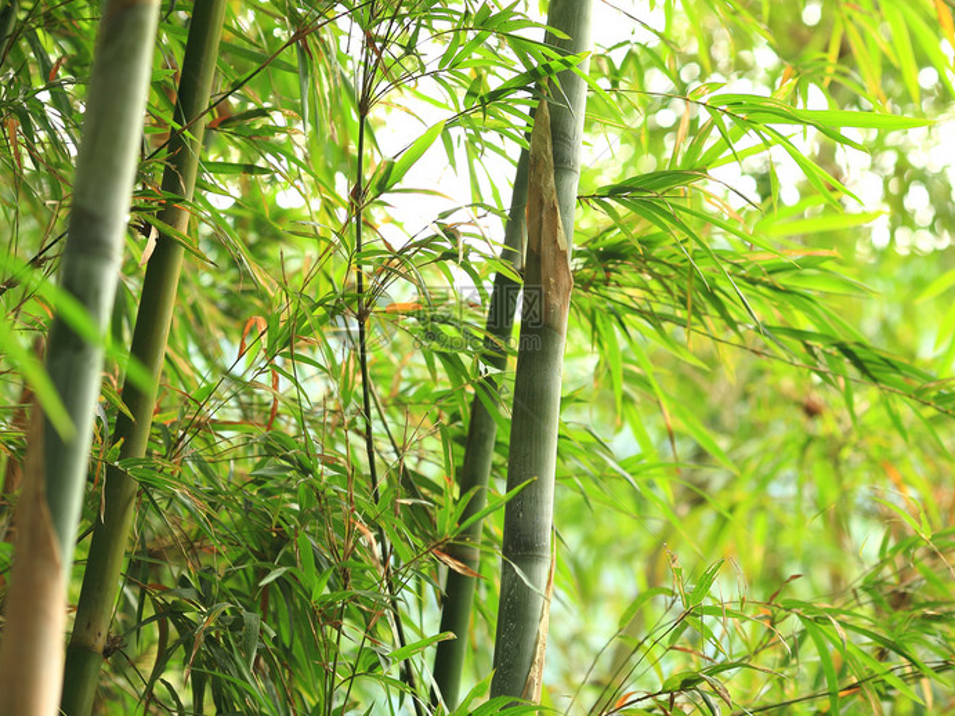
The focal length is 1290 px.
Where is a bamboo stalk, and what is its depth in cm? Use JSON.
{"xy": [478, 454], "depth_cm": 160.2}
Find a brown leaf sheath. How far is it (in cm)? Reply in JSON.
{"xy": [546, 232], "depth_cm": 138.2}
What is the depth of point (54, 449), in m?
0.930
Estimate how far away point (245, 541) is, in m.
1.529
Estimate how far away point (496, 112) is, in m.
1.500
